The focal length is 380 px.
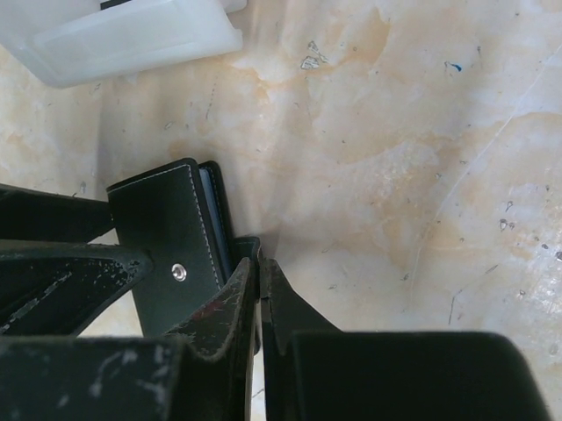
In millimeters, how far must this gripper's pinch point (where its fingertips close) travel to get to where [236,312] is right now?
58

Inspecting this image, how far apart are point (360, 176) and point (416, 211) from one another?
0.027 meters

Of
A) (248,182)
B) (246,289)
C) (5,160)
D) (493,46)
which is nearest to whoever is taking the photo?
(246,289)

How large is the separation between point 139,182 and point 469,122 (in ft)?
0.493

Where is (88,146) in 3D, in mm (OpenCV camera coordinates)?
(-123, -41, 238)

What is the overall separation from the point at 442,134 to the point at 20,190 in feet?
0.674

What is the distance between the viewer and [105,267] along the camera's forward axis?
160mm

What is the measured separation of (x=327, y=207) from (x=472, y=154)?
0.203 feet

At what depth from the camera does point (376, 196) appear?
162 mm

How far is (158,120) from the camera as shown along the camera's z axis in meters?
0.209

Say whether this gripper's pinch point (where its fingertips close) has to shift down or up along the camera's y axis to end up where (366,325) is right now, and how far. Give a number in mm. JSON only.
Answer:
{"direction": "down", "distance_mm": 30}

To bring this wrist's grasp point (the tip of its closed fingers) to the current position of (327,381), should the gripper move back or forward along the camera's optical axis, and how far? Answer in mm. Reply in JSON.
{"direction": "back", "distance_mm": 117}

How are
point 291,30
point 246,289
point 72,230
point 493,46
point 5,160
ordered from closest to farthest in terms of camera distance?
point 246,289 → point 493,46 → point 291,30 → point 72,230 → point 5,160

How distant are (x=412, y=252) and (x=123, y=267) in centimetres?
12.5

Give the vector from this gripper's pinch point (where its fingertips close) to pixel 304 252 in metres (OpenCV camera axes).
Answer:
(0.019, -0.002, 0.033)

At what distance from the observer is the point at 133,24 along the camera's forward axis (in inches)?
6.14

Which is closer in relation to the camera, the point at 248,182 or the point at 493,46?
the point at 493,46

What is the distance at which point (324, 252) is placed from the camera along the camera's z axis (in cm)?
17.7

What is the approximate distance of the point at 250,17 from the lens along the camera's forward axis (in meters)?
0.176

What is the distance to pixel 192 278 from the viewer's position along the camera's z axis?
182 mm

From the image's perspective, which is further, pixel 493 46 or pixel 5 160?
pixel 5 160

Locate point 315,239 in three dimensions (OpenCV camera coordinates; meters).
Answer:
(0.016, 0.014, 0.178)

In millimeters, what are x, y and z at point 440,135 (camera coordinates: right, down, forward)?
(62, -29, 148)

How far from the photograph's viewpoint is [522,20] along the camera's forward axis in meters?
0.132

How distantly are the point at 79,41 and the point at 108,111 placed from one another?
0.059m

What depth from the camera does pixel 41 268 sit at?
14.5 cm

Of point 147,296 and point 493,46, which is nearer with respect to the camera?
point 493,46
